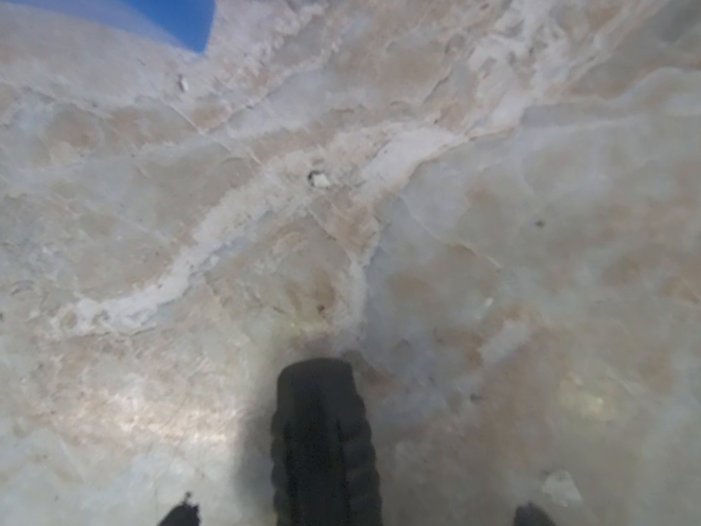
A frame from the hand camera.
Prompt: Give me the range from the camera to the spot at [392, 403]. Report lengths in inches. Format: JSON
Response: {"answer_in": 4.2}

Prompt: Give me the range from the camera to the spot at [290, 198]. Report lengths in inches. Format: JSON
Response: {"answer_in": 4.1}

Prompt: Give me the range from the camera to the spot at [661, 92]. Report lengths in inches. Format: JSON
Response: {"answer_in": 3.5}

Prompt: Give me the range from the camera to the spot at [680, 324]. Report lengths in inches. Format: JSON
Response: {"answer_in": 3.7}

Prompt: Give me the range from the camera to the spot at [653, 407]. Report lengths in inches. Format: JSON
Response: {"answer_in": 3.9}

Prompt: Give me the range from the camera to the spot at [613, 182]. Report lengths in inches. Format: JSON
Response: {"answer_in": 3.6}

